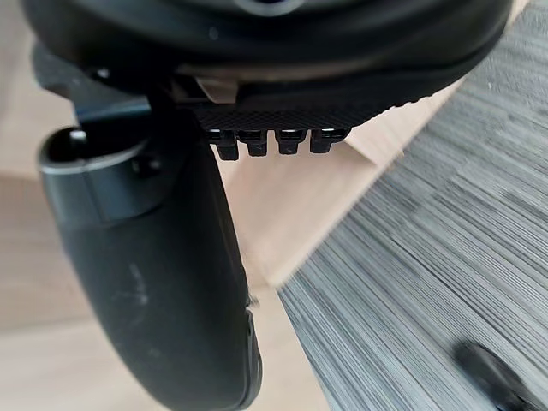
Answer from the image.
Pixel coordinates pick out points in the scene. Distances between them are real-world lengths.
what is distance between the spot at (x=493, y=148) and the spot at (x=336, y=336)
Round it. Say it as you would aloud.
Fifty-three centimetres.

Range to the spot at (x=509, y=136)? Round it. Say it as you would aloud.
Forty-nine centimetres.

Depth to the spot at (x=493, y=148), please. Round it. Say it as you would aloud.
Fifty centimetres.

What's the z-distance of the spot at (x=305, y=306) from the camera? Round it. Say it as you would aloud.
Seventy-one centimetres.

